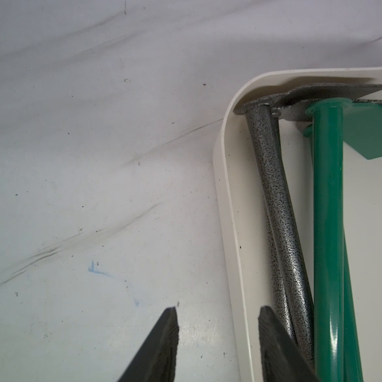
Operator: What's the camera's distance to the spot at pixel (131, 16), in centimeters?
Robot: 22.9 cm
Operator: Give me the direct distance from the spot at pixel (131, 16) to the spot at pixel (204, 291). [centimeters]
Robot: 27.4 cm
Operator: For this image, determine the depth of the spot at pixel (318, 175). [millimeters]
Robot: 176 mm
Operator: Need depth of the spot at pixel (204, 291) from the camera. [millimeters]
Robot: 230 mm
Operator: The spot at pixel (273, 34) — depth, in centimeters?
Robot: 24.4 cm
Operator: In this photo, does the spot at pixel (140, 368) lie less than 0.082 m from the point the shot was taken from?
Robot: Yes
